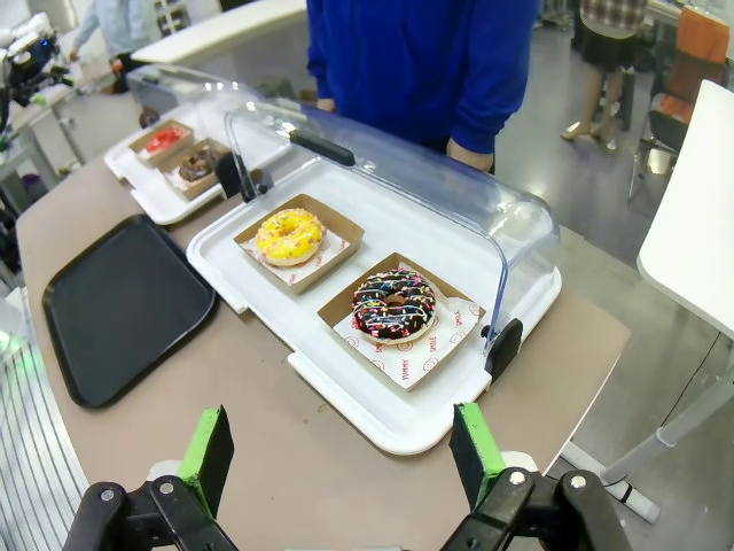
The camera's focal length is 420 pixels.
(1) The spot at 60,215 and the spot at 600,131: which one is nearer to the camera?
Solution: the spot at 60,215
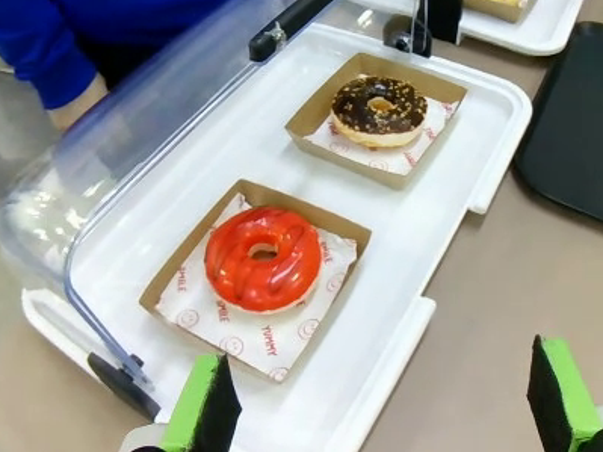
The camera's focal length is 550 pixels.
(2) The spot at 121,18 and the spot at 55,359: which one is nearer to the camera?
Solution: the spot at 55,359
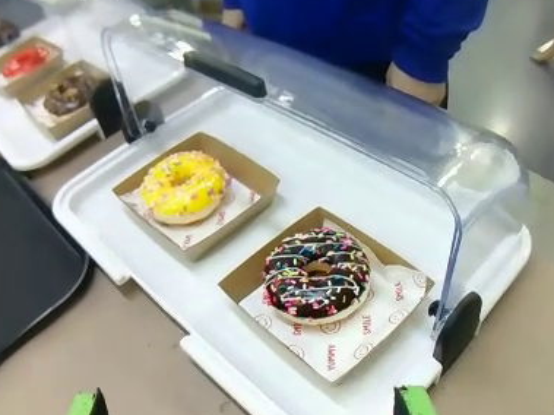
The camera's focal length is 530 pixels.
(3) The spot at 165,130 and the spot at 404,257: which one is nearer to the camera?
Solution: the spot at 404,257
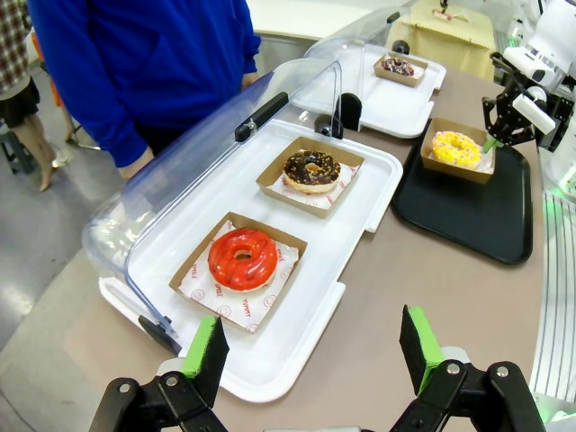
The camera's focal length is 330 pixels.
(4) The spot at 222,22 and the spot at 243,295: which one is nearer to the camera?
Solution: the spot at 243,295
